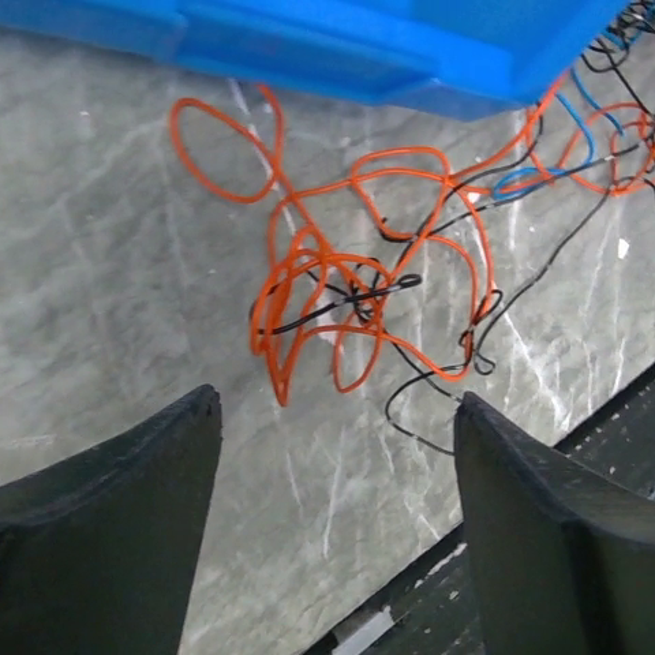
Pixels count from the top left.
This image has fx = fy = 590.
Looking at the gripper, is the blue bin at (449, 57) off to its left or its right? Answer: Right, no doubt.
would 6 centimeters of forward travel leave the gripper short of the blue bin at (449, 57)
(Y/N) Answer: Y
